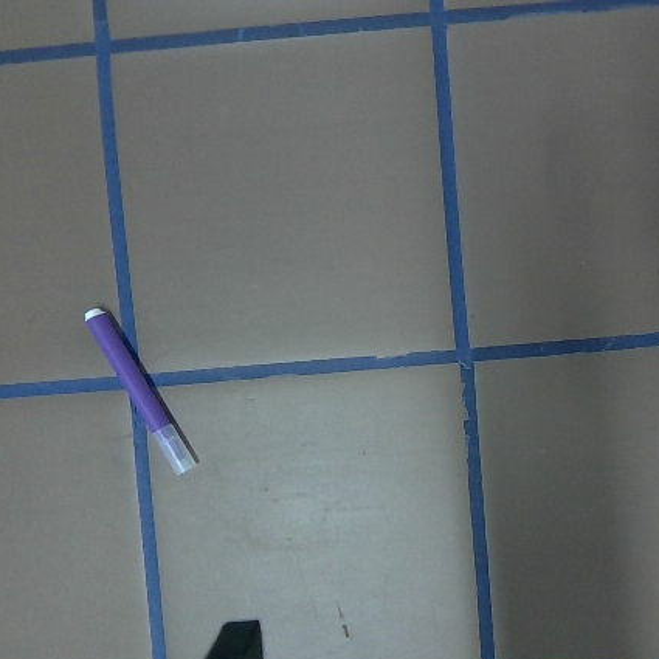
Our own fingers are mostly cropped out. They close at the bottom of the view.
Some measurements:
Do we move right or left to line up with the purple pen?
left

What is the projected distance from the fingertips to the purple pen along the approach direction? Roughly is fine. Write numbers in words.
thirty-six centimetres

